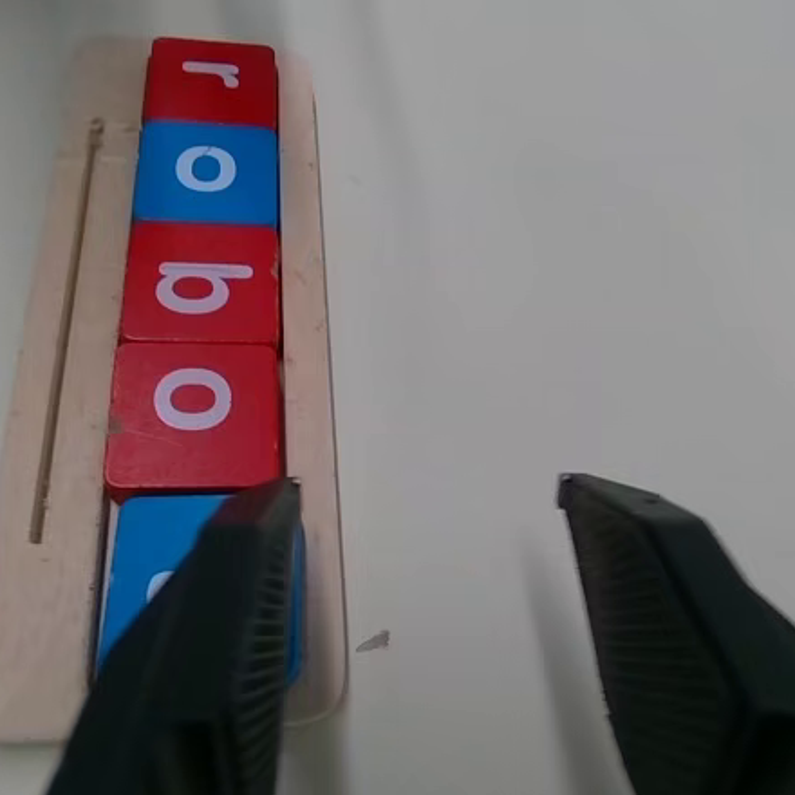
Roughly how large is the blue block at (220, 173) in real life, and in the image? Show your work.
Physical size ~ 3.2 cm
Edge pixels: (137, 170), (276, 176)
Size in the image = sqrt((276 - 137)**2 + (176 - 170)**2) = 139 px
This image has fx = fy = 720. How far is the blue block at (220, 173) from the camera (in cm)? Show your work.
Distance from the camera = focal length * physical size / size in the image = 720 * 3.2 / 139 = 16.6 cm
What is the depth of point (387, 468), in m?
0.15
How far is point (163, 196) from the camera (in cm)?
15.9
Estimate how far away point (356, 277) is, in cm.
16.9
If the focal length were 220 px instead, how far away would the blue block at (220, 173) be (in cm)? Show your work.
Distance from the camera = focal length * physical size / size in the image = 220 * 3.2 / 139 = 5.1 cm
